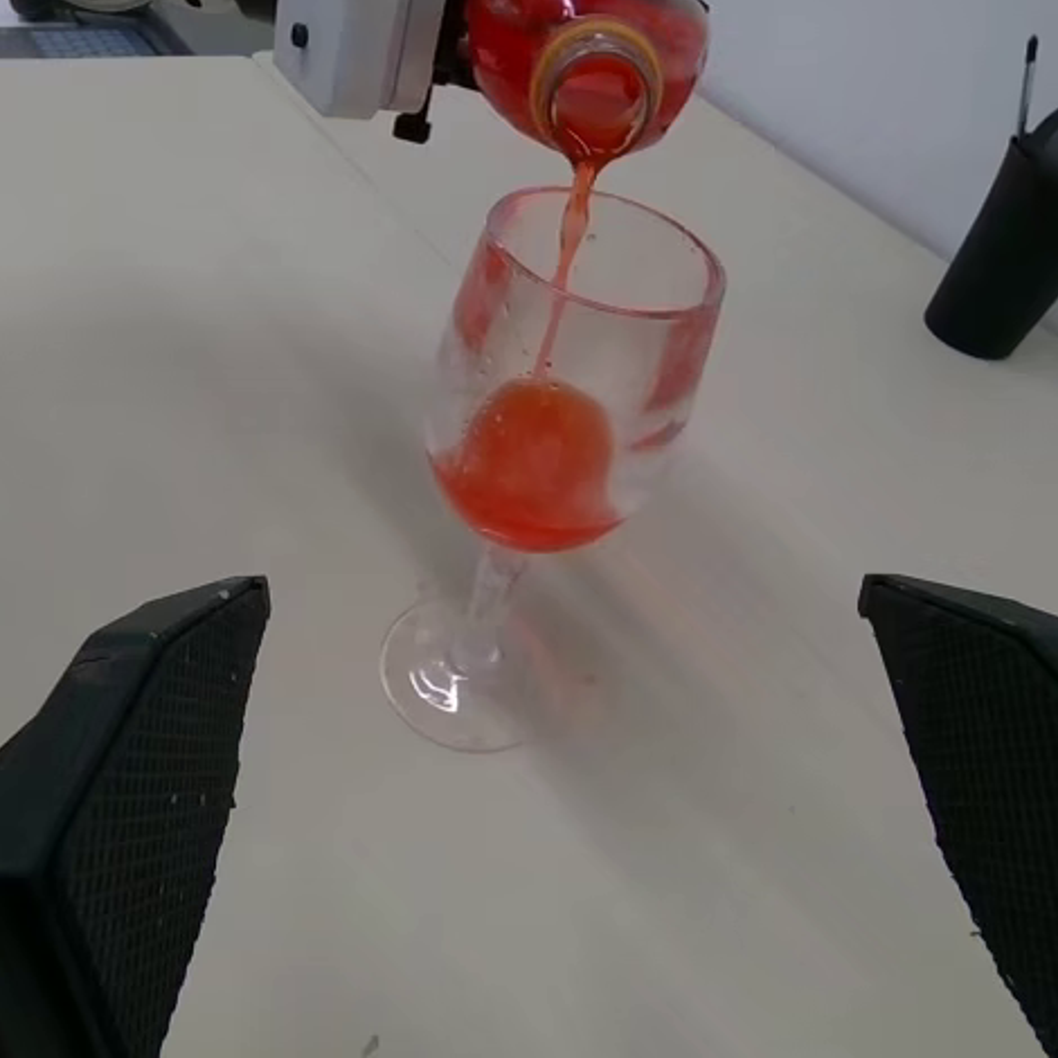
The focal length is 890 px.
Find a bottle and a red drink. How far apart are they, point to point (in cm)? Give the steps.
Bottle: at (588, 61), depth: about 20.5 cm
Red drink: at (523, 478), depth: about 22.3 cm
Difference in the image plane: about 9.8 cm
Depth difference = 22.3 - 20.5 = 1.8 cm
Total distance = sqrt(difference in the image plane^2 + depth difference^2) = sqrt(9.8^2 + 1.8^2) = 10.0 cm
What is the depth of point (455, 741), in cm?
30.1
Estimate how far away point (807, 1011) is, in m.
0.260
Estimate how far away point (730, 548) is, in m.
0.394
